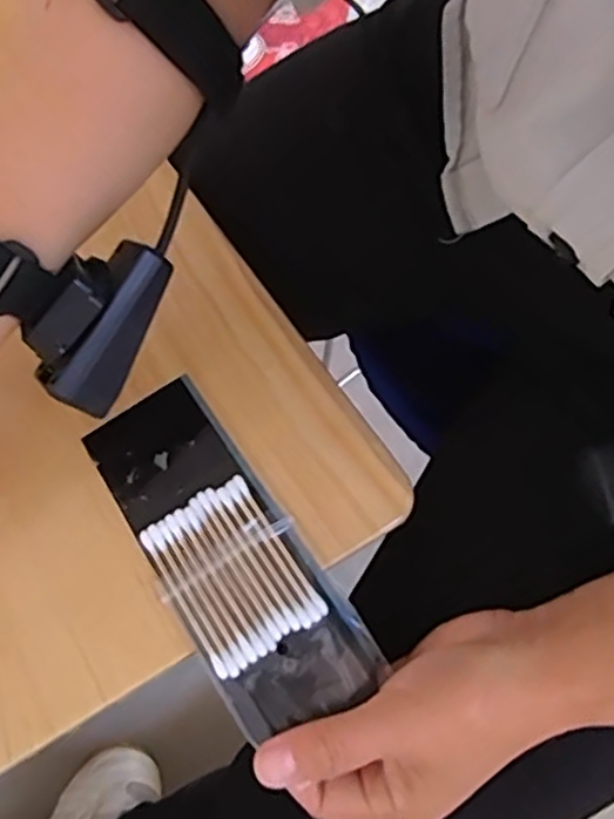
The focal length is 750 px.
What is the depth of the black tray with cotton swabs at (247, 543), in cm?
33.4
